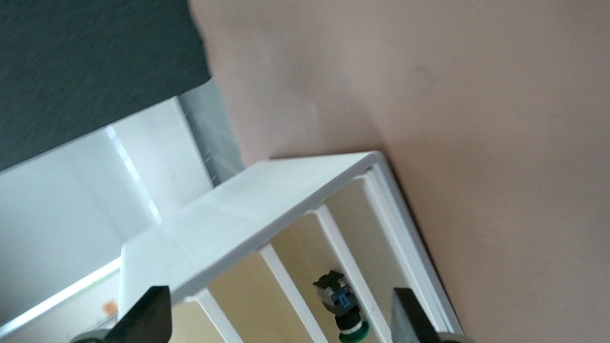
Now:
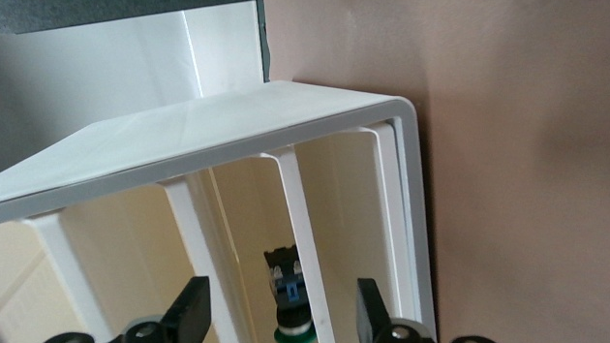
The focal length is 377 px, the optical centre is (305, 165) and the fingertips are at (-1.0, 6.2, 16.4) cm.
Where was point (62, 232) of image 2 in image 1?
[213, 298]
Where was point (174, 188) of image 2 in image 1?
[265, 249]
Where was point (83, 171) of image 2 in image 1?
[205, 259]
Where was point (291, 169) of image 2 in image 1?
[326, 215]
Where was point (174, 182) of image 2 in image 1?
[264, 245]
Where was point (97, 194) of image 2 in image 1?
[228, 266]
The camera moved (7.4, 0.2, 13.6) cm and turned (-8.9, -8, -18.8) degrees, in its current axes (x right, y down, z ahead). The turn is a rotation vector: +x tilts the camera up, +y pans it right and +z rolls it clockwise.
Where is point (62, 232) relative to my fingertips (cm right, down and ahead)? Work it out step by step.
Match in image 1: (213, 298)
Lens distortion: small
With the camera's turn undone = (213, 298) rotated by (8.9, 8, 18.8) degrees = (243, 208)
Shift in x = 243 − 62 = 181 px
Pixels from centre = 243 − 305 = -62 px
Depth = (focal length × move right − pixels from centre × move ahead) ÷ shift = (377 × 7.4 − (-62) × 13.6) ÷ 181 = (2789.8 − (-843.2)) ÷ 181 = 3633 ÷ 181 = 20.1 cm
Right of the camera = (x − centre x) × depth ÷ focal length = (62 − 305) × 20.1 ÷ 377 = -13.0 cm
Down from the camera = (y − centre y) × depth ÷ focal length = (232 − 165) × 20.1 ÷ 377 = 3.6 cm
From the fingertips = (right, down, depth) − fingertips = (-13.0, 3.6, 20.1) − (-1.0, 6.2, 16.4) = (-12.0, -2.6, 3.7) cm
Between the fingers? no
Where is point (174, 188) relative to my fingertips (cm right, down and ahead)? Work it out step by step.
Match in image 1: (265, 249)
Lens distortion: small
With the camera's turn undone = (265, 249) rotated by (8.9, 8, 18.8) degrees = (302, 181)
Shift in x = 302 − 174 = 128 px
Pixels from centre = 302 − 305 = -3 px
Depth = (focal length × move right − pixels from centre × move ahead) ÷ shift = (377 × 7.4 − (-3) × 13.6) ÷ 128 = (2789.8 − (-40.8)) ÷ 128 = 2830.6 ÷ 128 = 22.1 cm
Right of the camera = (x − centre x) × depth ÷ focal length = (174 − 305) × 22.1 ÷ 377 = -7.7 cm
Down from the camera = (y − centre y) × depth ÷ focal length = (188 − 165) × 22.1 ÷ 377 = 1.3 cm
From the fingertips = (right, down, depth) − fingertips = (-7.7, 1.3, 22.1) − (-1.0, 6.2, 16.4) = (-6.7, -4.9, 5.7) cm
Between the fingers? no
